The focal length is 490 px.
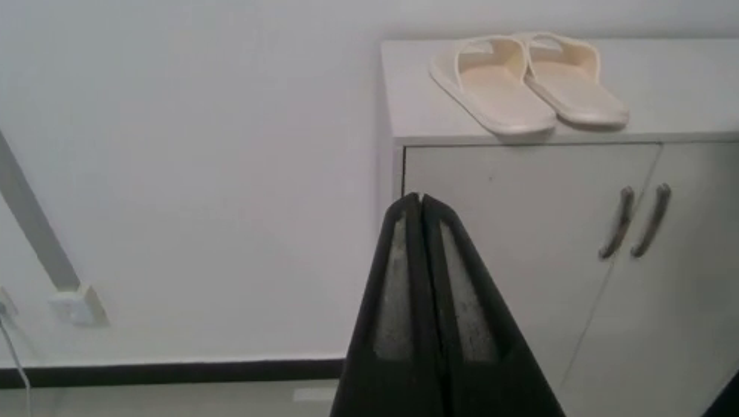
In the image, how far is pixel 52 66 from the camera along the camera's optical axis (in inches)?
21.13

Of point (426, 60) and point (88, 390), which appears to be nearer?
point (426, 60)

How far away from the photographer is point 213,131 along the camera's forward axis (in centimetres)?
58.9

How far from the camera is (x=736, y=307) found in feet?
1.60

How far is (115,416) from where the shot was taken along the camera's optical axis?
0.81 metres

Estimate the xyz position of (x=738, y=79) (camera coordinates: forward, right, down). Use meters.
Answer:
(0.467, 0.363, -0.127)

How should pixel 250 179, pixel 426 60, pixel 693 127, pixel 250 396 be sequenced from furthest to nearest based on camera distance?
pixel 250 396 > pixel 250 179 > pixel 426 60 > pixel 693 127

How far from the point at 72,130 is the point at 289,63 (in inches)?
10.74

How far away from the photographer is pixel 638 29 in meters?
0.56

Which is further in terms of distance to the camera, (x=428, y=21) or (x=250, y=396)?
(x=250, y=396)

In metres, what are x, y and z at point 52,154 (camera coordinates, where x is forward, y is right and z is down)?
(0.593, -0.387, -0.066)

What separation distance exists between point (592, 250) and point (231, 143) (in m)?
0.43

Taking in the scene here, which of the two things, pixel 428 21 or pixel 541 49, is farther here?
pixel 428 21

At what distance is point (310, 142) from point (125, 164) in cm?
23.1

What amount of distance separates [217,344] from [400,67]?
1.889 feet

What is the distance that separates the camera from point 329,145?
60.8 centimetres

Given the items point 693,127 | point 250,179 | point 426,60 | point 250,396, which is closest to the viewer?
point 693,127

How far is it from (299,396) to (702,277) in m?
0.65

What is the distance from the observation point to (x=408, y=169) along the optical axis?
361 millimetres

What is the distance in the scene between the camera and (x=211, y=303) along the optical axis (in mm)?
751

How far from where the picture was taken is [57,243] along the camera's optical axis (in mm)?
666

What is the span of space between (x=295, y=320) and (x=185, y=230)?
235 millimetres

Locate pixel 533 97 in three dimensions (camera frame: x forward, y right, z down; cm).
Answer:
(37.8, 12.7, -8.6)
